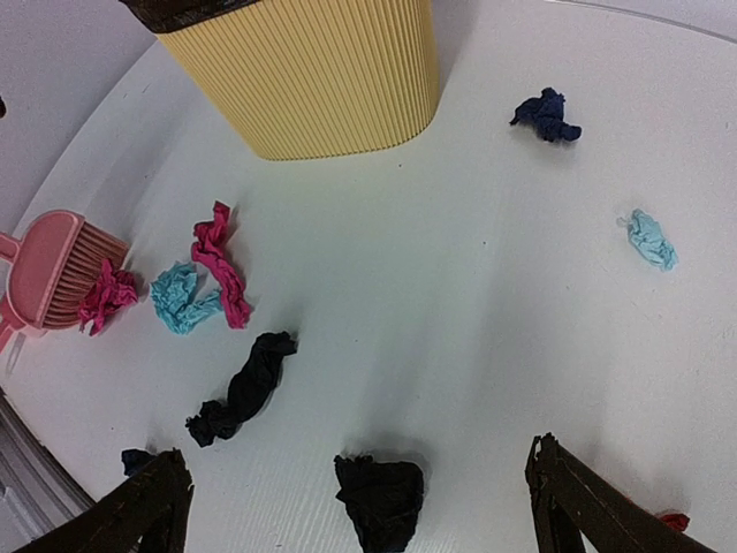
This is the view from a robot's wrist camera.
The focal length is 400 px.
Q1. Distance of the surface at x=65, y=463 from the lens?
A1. Approx. 28.2 centimeters

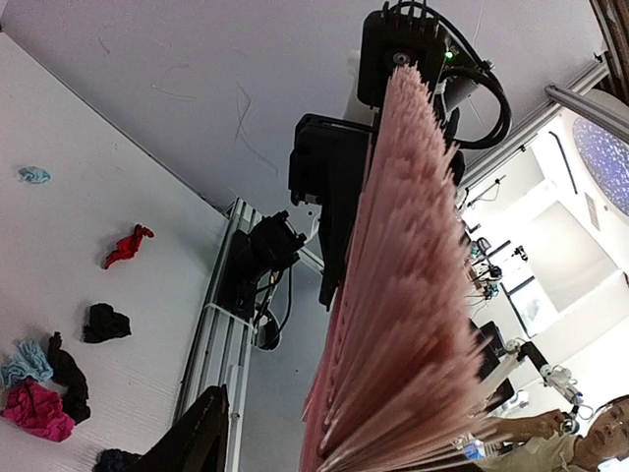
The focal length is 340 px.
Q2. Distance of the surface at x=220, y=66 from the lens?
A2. Approx. 57.0 centimeters

